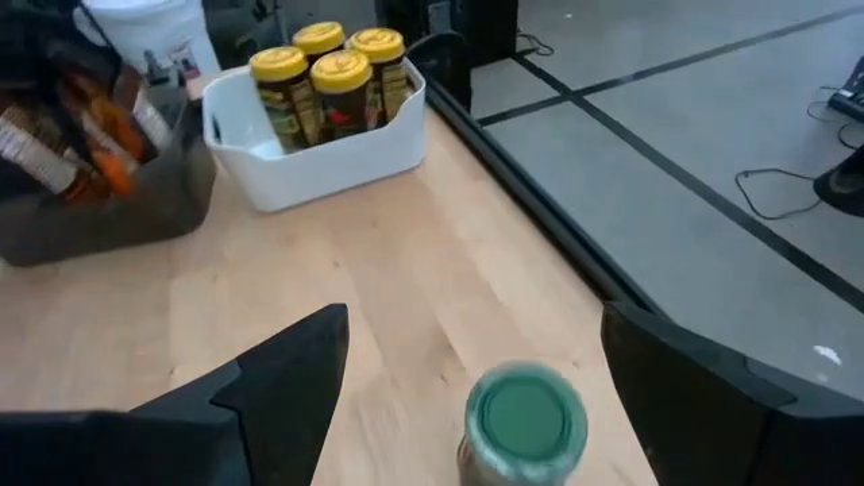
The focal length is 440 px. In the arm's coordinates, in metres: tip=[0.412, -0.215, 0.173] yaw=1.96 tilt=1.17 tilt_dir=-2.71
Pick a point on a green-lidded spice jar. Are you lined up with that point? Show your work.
Green-lidded spice jar: pixel (527, 419)
Where the gripper would land if lowered straight down: (483, 434)
Error right in the picture ≈ 0.016 m
Error up in the picture ≈ 0.005 m
Picture right, in the arm's axes = (cos(yaw), sin(yaw)) = (cos(1.96), sin(1.96)) = (-0.379, 0.925)
Picture up, in the arm's axes = (-sin(yaw), cos(yaw)) = (-0.925, -0.379)
Move = error right × picture right + error up × picture up = 0.016 × (-0.379, 0.925) + 0.005 × (-0.925, -0.379) = (-0.011, 0.013) m
Goal = tip + move = (0.412, -0.215) + (-0.011, 0.013) = (0.401, -0.202) m
Distance to move = √((-0.011)² + 0.013²) = 0.017 m
Lined up (within 0.02 m)? 0.017 < 0.02, so yes
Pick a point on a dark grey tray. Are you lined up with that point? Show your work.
Dark grey tray: pixel (51, 230)
Where the gripper would land if lowered straight down: (483, 434)
Error right in the picture ≈ -0.346 m
Error up in the picture ≈ 0.207 m
Picture right, in the arm's axes = (cos(yaw), sin(yaw)) = (cos(1.96), sin(1.96)) = (-0.379, 0.925)
Picture up, in the arm's axes = (-sin(yaw), cos(yaw)) = (-0.925, -0.379)
Move = error right × picture right + error up × picture up = -0.346 × (-0.379, 0.925) + 0.207 × (-0.925, -0.379) = (-0.060, -0.399) m
Goal = tip + move = (0.412, -0.215) + (-0.060, -0.399) = (0.352, -0.614) m
Distance to move = √((-0.060)² + (-0.399)²) = 0.403 m
Lined up (within 0.02 m)? 0.403 ≥ 0.02, so no
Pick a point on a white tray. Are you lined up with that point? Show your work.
White tray: pixel (284, 180)
Where the gripper would land if lowered straight down: (483, 434)
Error right in the picture ≈ -0.157 m
Error up in the picture ≈ 0.255 m
Picture right, in the arm's axes = (cos(yaw), sin(yaw)) = (cos(1.96), sin(1.96)) = (-0.379, 0.925)
Picture up, in the arm's axes = (-sin(yaw), cos(yaw)) = (-0.925, -0.379)
Move = error right × picture right + error up × picture up = -0.157 × (-0.379, 0.925) + 0.255 × (-0.925, -0.379) = (-0.176, -0.242) m
Goal = tip + move = (0.412, -0.215) + (-0.176, -0.242) = (0.236, -0.457) m
Distance to move = √((-0.176)² + (-0.242)²) = 0.299 m
Lined up (within 0.02 m)? 0.299 ≥ 0.02, so no
